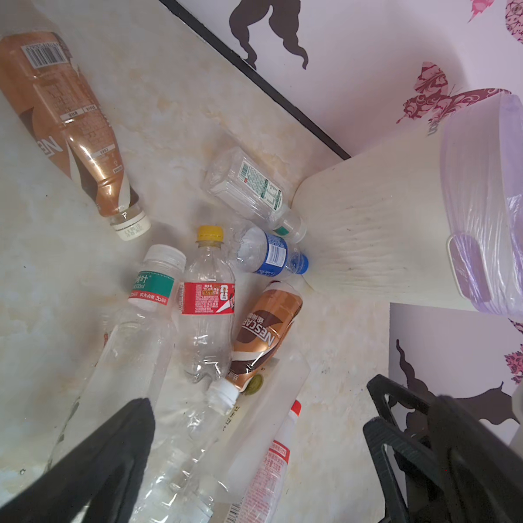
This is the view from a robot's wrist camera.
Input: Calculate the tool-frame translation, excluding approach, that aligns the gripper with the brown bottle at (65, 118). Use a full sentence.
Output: The alignment correction needed for the brown bottle at (65, 118) in gripper coordinates is 174mm to the left and 71mm up.
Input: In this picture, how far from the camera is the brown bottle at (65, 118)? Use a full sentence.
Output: The brown bottle at (65, 118) is at a depth of 230mm.
